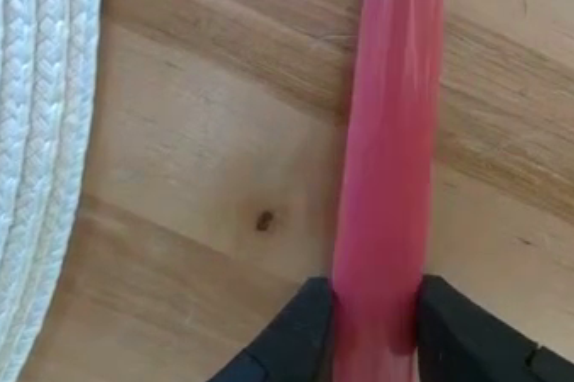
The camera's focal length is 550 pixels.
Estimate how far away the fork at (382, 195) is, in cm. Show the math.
Actual size ~ 1.5 cm
Edges: (342, 191), (429, 200)
Size in pixels = sqrt((429 - 342)**2 + (200 - 191)**2) = 87 px
Distance = focal length * actual size / size in pixels = 550 * 1.5 / 87 = 9.5 cm
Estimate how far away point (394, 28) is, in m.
0.091
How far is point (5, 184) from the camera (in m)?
0.100
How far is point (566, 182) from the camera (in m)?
0.102
